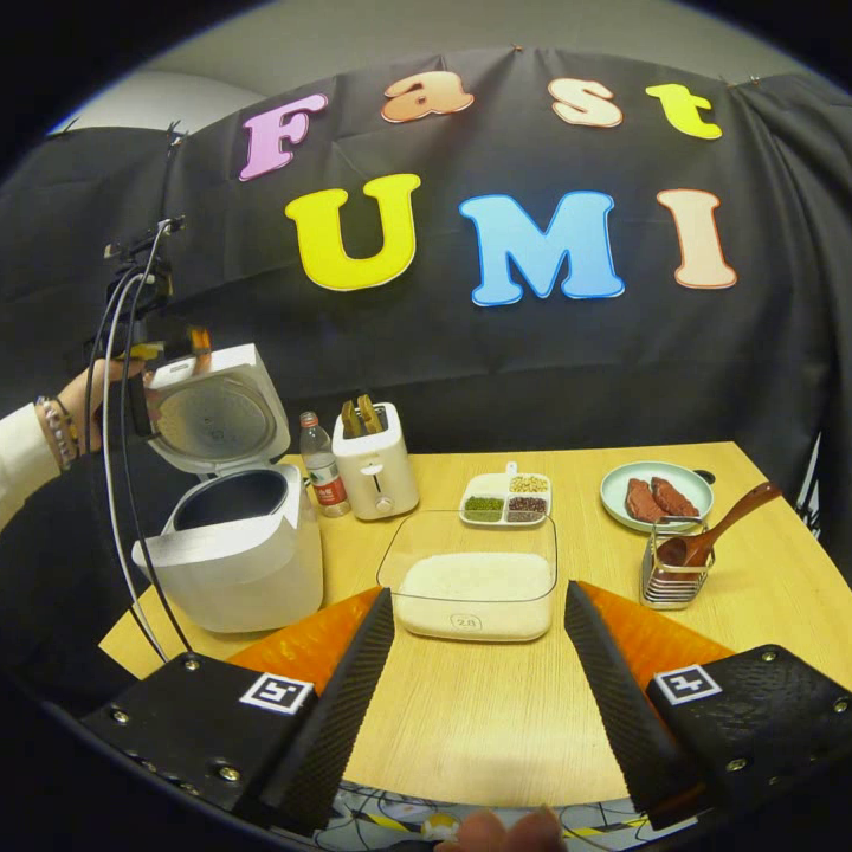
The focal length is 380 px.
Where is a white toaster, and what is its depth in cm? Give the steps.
Pixel: (372, 453)
Endpoints: (340, 470), (407, 453)
Apparent size = √((407 - 340)² + (470 - 453)²) = 69 px
Actual size ≈ 11.5 cm
Distance from the camera = focal length × actual size / apparent size = 380 × 11.5 / 69 = 63.3 cm
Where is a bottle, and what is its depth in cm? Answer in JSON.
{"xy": [320, 459], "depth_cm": 60.5}
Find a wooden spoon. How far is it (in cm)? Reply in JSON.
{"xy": [683, 552], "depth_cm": 37.4}
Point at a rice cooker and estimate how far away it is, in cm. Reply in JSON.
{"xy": [236, 548], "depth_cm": 33.5}
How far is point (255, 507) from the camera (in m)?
0.509
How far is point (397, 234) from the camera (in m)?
0.716
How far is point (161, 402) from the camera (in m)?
0.435
